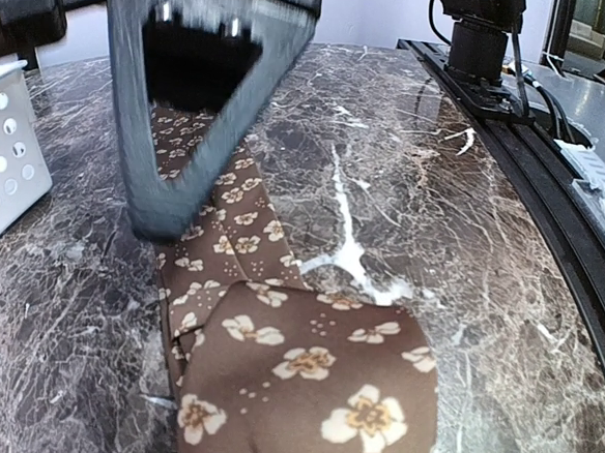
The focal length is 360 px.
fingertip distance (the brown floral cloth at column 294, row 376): 4.6 centimetres
